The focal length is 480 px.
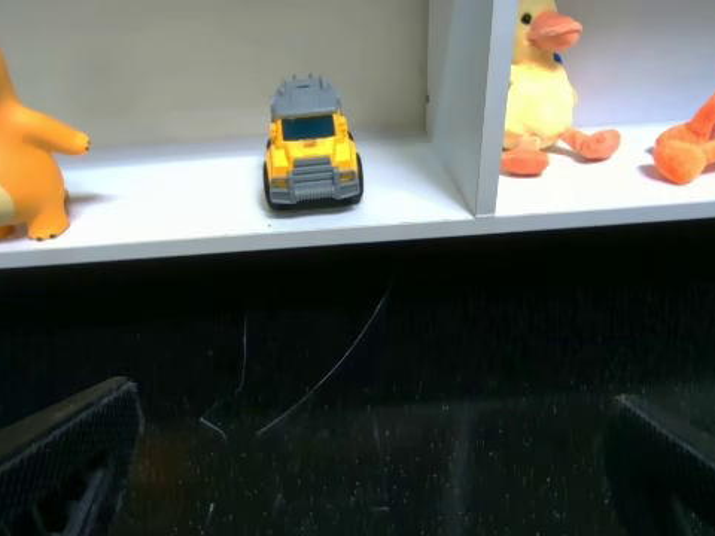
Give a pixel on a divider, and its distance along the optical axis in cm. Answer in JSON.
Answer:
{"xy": [465, 103], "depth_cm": 30.8}

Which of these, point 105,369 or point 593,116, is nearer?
point 105,369

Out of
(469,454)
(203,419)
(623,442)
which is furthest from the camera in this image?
(203,419)

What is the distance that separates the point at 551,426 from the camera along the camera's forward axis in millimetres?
280

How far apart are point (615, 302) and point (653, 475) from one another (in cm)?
33.0

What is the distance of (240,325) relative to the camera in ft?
1.23

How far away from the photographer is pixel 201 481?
0.850 ft

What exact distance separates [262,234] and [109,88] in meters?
0.25

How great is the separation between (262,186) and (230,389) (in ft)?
0.48

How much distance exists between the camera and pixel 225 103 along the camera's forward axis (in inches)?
17.25

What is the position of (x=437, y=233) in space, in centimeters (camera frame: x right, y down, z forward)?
(5.0, -2.2, 30.5)

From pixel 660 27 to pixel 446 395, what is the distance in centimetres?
34.4

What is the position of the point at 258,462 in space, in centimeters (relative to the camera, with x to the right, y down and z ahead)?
(-5.5, 10.9, 26.8)

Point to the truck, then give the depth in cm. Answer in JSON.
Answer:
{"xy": [312, 145], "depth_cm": 30.7}

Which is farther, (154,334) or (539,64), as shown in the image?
(154,334)

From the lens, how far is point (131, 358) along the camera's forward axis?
348mm

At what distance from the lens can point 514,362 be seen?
1.070 feet

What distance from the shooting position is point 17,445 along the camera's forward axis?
0.231 ft

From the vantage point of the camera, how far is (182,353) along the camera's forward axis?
348mm
